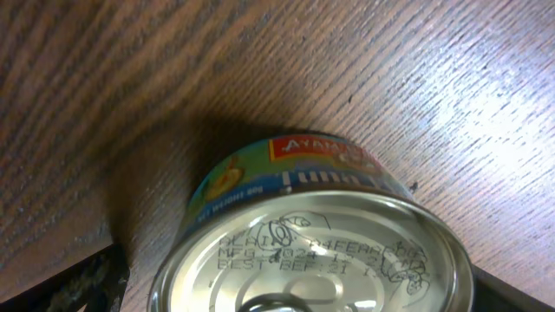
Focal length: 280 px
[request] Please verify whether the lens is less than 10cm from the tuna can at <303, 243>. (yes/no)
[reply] yes
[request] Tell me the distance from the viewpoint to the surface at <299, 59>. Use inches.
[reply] 2.9in
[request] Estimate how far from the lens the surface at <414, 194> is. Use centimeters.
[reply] 9.4cm
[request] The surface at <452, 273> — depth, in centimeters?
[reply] 6.5cm
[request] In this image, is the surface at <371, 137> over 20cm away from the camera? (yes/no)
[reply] no
